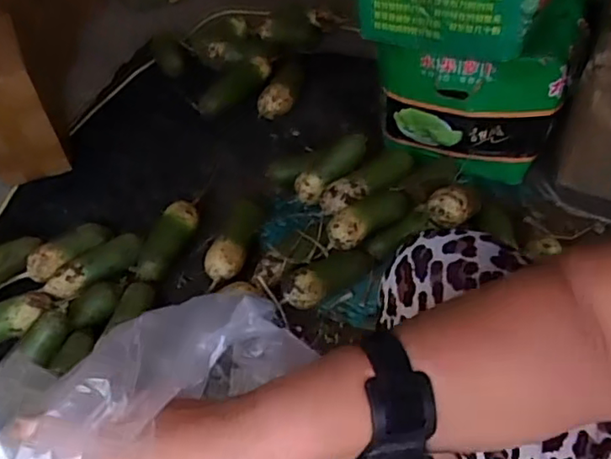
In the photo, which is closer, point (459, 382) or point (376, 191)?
point (459, 382)

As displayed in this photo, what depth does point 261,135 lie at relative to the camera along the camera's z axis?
4.067ft

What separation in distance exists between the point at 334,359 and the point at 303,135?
95.3 cm

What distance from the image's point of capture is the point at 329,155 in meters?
1.064

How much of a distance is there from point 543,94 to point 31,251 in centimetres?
90.4

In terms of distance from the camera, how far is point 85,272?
1003 mm

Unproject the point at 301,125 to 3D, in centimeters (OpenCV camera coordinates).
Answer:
(-0.8, -21.2, 124.5)

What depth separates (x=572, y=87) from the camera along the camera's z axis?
993mm

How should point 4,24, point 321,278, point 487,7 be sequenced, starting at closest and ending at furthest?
point 487,7 < point 321,278 < point 4,24

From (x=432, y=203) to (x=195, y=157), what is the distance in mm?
534

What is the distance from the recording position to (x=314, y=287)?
95.1 cm

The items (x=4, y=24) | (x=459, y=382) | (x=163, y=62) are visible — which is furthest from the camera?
(x=163, y=62)

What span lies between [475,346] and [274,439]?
0.120 meters

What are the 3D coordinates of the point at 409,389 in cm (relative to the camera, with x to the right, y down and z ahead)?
(5.5, 8.5, 32.0)

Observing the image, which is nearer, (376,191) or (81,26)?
(376,191)

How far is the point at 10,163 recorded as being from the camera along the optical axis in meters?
1.158

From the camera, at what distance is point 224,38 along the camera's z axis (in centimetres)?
137.6

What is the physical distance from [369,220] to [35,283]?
1.894 feet

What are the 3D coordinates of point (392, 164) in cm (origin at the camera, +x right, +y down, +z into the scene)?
(15.5, -11.5, 107.8)

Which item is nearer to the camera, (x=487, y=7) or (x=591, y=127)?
(x=487, y=7)

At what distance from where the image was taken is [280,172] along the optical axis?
1114 mm

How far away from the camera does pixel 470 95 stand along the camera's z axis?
100.2 cm

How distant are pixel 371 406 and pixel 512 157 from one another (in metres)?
0.873
